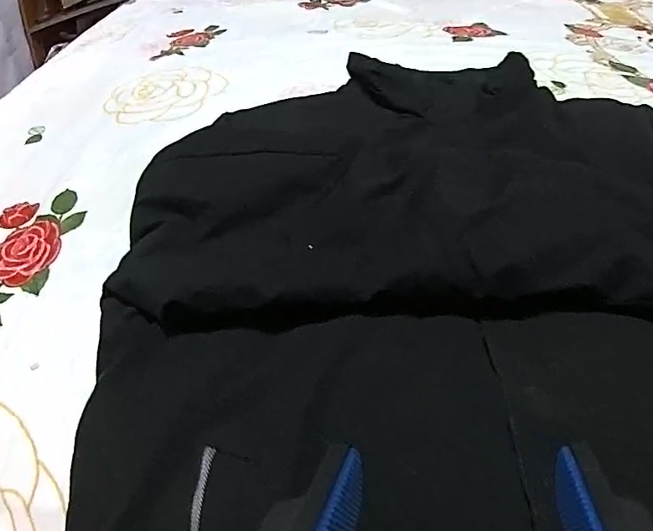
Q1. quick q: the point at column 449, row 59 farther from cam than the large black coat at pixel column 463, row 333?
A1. yep

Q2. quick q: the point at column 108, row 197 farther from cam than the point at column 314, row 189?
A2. yep

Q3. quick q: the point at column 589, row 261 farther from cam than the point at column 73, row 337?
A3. nope

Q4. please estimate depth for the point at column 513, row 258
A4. 0.288 m

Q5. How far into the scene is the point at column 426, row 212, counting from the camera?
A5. 0.317 m

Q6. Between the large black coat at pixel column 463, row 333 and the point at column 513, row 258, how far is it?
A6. 0.054 m

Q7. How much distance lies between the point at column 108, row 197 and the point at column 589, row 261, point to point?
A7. 0.445 m

